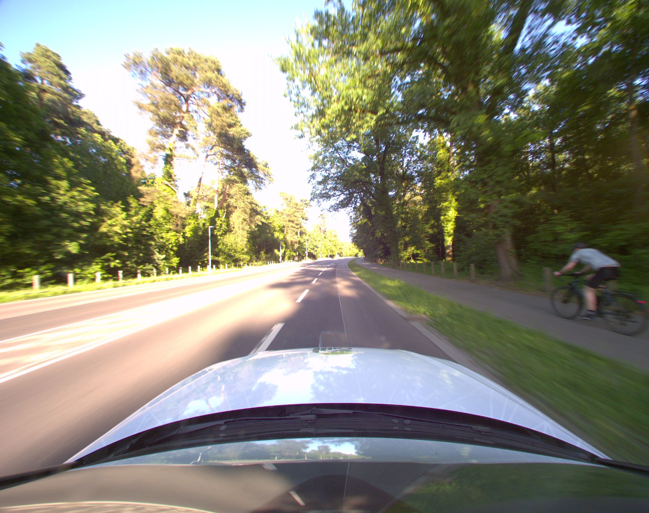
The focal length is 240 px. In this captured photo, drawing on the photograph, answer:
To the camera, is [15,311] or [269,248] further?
[269,248]

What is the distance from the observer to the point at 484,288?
9696 millimetres

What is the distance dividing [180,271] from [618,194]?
32.9 m

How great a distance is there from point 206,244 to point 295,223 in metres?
33.0

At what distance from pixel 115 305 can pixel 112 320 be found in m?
2.54

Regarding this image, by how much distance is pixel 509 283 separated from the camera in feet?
31.8

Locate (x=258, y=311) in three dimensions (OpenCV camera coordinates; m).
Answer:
(-1.99, 1.57, 6.82)

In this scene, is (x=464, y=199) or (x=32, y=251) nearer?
(x=464, y=199)

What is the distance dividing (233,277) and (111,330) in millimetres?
14077

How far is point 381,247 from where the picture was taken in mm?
41367

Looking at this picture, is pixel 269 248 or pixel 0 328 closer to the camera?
pixel 0 328

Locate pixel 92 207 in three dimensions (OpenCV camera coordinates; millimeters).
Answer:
(-14926, -2998, 15329)

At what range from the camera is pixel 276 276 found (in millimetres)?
18564

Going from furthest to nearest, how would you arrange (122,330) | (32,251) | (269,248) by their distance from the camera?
1. (269,248)
2. (32,251)
3. (122,330)

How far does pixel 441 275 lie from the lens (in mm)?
15202

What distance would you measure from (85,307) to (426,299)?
10.8m

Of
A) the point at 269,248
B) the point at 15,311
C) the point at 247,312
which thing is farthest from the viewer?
the point at 269,248

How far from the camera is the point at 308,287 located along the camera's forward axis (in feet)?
40.0

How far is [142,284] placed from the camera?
1506 centimetres

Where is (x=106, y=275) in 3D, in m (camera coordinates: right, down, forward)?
(-15.23, 1.39, 16.58)

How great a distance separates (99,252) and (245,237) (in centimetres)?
1639

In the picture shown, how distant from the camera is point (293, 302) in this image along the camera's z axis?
811 centimetres

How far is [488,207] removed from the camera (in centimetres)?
1001
